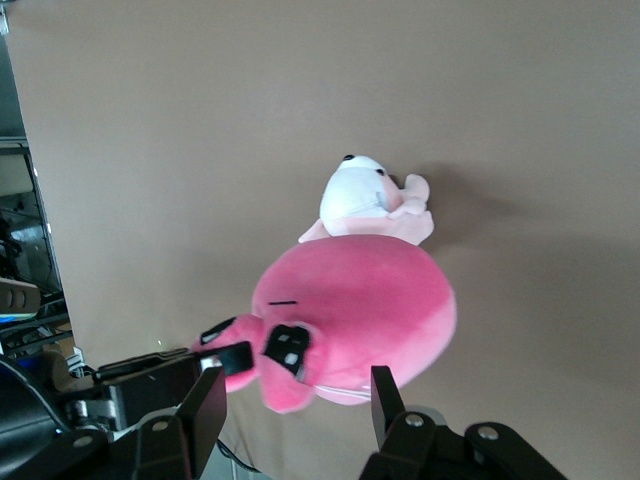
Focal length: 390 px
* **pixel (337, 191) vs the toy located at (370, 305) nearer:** the toy located at (370, 305)
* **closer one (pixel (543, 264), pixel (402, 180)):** pixel (543, 264)
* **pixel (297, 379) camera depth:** 8.6 inches
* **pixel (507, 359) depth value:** 22.0 inches
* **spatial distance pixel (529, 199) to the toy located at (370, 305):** 14.5 inches
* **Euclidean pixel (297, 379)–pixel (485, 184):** 16.2 inches
